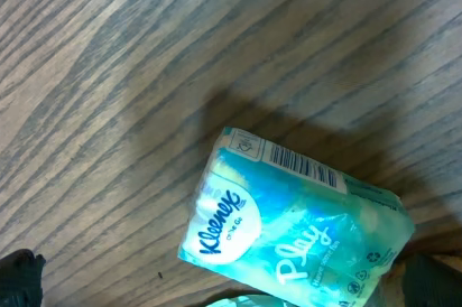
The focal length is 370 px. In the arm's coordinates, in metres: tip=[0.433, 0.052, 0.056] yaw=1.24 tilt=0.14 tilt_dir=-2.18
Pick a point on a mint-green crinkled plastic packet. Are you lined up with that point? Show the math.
Mint-green crinkled plastic packet: at (297, 230)
Spot straight below the gripper: (244, 200)
Gap right in the image ≈ 0.019 m
Gap up in the image ≈ -0.010 m
Image right, in the arm's axes = (cos(yaw), sin(yaw)) = (cos(1.24), sin(1.24)) = (0.325, 0.946)
Image up, in the arm's axes = (-sin(yaw), cos(yaw)) = (-0.946, 0.325)
Move = gap right × image right + gap up × image up = 0.019 × (0.325, 0.946) + (-0.010) × (-0.946, 0.325) = (0.016, 0.015) m
Target = tip + move = (0.433, 0.052) + (0.016, 0.015) = (0.449, 0.067) m
Distance to move = √(0.016² + 0.015²) = 0.022 m
Lined up (within 0.02 m)? 0.022 ≥ 0.02, so no
